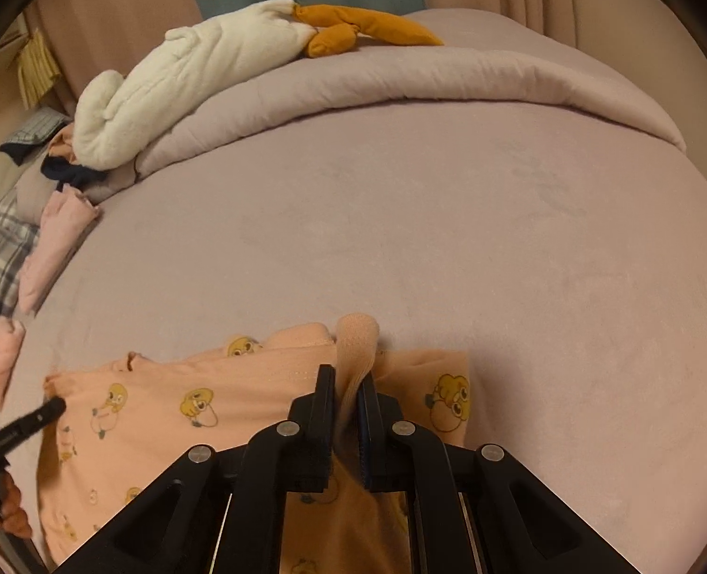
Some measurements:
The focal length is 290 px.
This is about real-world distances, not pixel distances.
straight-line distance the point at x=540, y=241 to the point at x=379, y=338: 13.2 centimeters.
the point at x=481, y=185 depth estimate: 21.1 centimeters.
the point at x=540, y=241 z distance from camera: 17.0 centimeters.
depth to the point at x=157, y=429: 12.5 centimeters.
